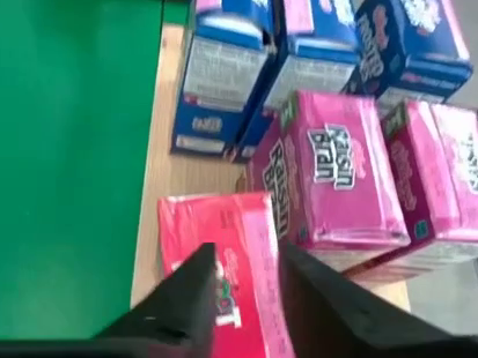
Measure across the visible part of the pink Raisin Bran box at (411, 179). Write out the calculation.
True span ≈ 8.0 cm
Opposite edges: (392, 110), (437, 266)
Span in the image = √((437 − 392)² + (266 − 110)²) = 162 px
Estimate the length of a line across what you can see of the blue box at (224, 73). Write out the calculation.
True span ≈ 4.1 cm
Opposite edges: (184, 68), (262, 78)
Span in the image = √((262 − 184)² + (78 − 68)²) = 79 px
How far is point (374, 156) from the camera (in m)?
0.159
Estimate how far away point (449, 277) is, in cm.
139.7
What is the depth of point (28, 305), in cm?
35.3
